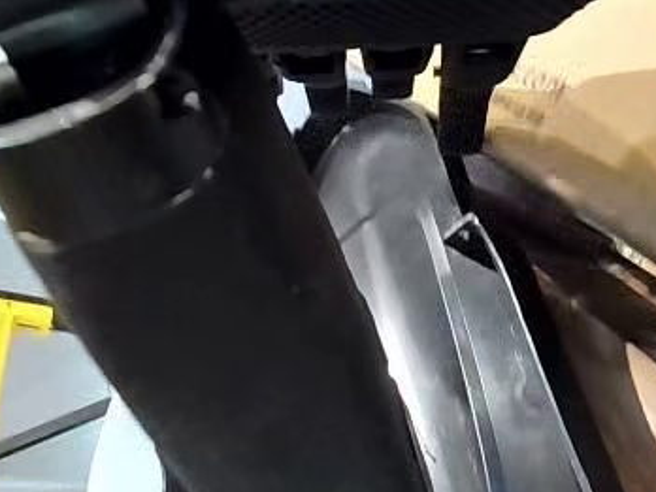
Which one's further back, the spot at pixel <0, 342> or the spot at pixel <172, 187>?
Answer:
the spot at pixel <0, 342>
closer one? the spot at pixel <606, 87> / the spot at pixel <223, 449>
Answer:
the spot at pixel <223, 449>
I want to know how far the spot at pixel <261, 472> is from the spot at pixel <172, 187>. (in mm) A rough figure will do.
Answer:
41mm
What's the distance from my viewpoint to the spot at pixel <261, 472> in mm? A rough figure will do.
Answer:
74mm
